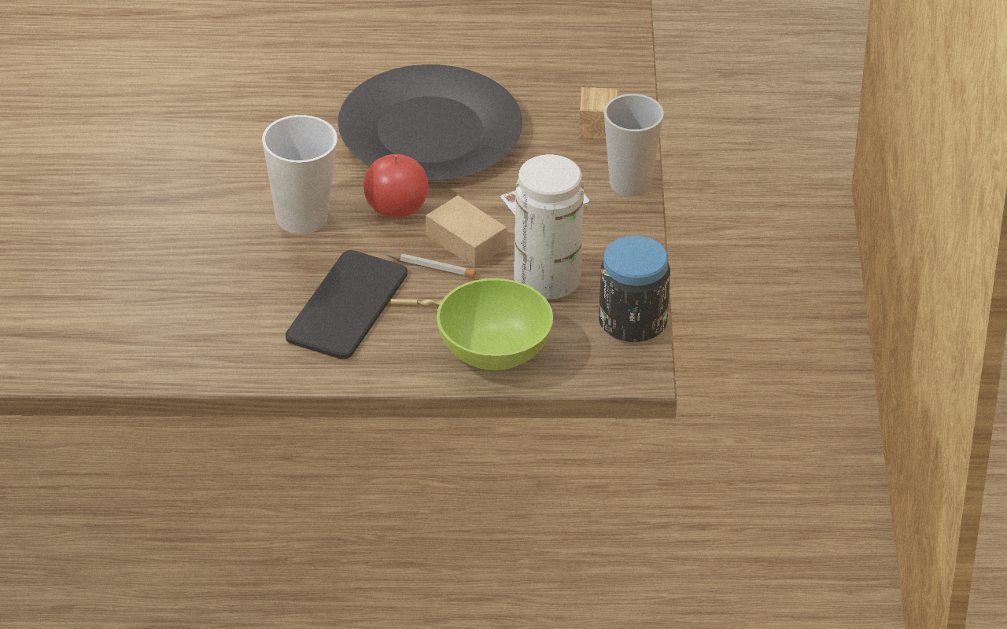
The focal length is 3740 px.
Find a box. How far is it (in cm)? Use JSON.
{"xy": [466, 231], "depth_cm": 408.4}
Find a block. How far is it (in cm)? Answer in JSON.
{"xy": [594, 111], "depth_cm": 422.7}
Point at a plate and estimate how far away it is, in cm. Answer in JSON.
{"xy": [432, 119], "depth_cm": 427.0}
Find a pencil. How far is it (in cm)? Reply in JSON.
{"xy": [433, 265], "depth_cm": 407.6}
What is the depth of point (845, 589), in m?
4.58
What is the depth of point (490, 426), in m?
4.78
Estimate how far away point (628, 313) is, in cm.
396.4
